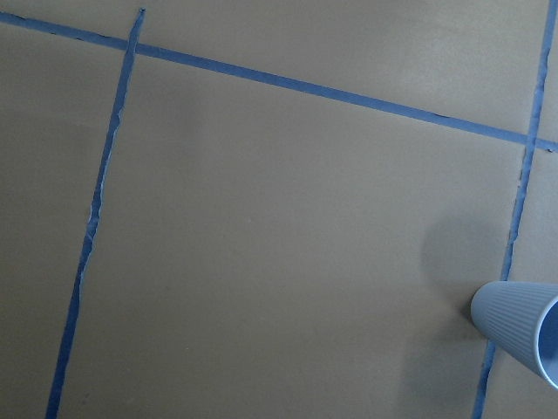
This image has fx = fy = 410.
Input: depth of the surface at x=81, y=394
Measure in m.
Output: 0.37 meters
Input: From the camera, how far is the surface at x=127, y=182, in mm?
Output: 375 millimeters
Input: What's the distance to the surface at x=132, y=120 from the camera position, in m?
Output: 0.38 meters
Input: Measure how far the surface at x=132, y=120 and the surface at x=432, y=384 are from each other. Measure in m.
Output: 0.38 meters
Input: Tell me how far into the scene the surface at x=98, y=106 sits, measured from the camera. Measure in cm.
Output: 37 centimeters
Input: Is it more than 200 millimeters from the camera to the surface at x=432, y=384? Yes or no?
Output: Yes
